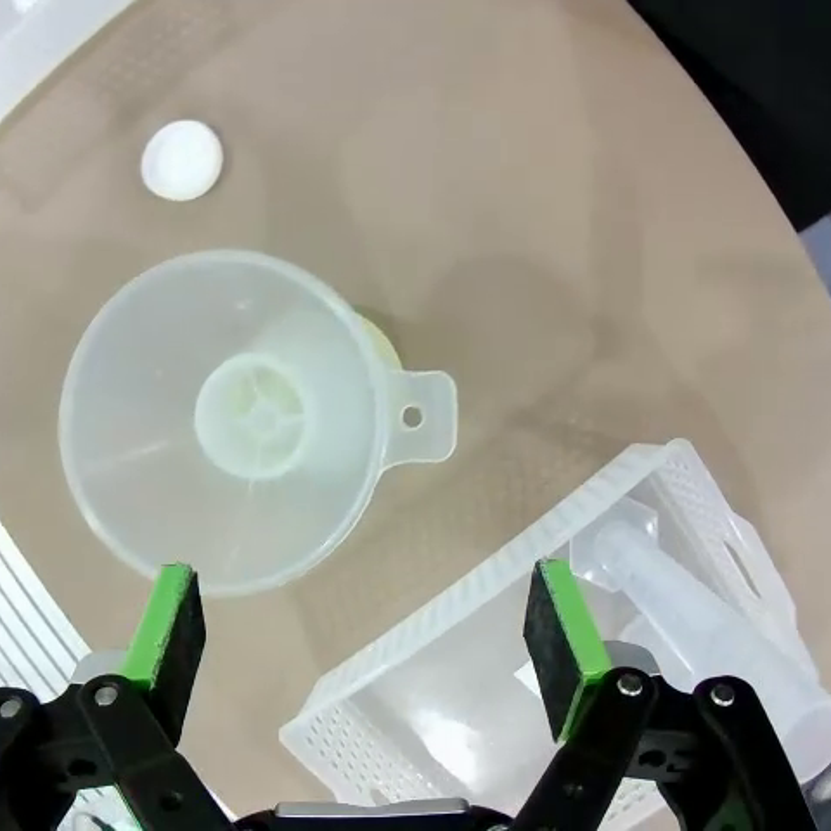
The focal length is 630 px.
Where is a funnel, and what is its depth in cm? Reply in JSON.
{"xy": [239, 416], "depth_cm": 22.9}
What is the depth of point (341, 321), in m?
0.173
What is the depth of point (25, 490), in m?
0.426
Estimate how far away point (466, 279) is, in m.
0.373
